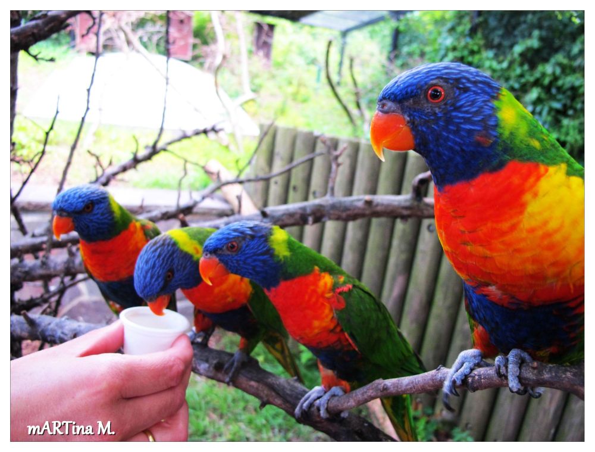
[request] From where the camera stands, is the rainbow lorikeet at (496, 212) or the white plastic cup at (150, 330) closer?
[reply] Should be the rainbow lorikeet.
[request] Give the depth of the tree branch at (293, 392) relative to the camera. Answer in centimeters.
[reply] Estimated at 46.0 cm.
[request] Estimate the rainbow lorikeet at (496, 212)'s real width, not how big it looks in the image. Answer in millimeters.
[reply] Somewhere near 82 mm.
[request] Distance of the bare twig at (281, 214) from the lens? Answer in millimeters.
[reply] Looks like 580 mm.
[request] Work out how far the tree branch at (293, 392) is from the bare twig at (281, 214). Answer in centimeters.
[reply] 18.5 cm
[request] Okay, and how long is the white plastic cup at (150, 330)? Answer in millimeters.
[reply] around 43 mm
